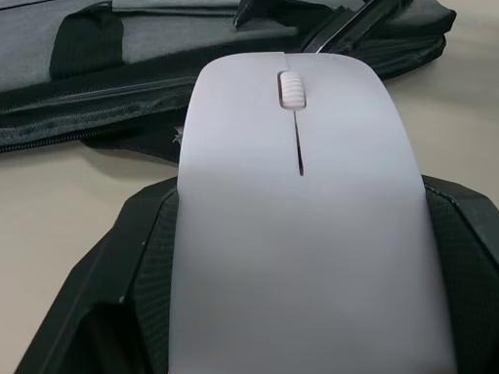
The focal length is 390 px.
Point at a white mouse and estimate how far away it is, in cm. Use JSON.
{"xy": [307, 280], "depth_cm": 7.3}
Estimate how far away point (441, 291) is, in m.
0.074
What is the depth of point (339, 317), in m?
0.071
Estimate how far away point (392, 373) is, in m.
0.068
